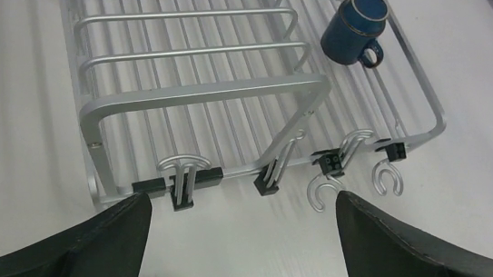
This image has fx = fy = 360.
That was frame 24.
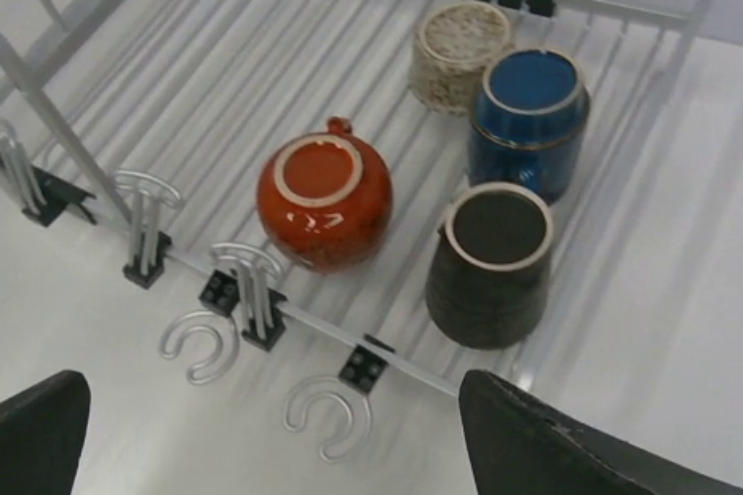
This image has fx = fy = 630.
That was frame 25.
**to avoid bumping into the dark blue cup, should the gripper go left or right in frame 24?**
left

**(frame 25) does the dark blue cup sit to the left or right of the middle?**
right

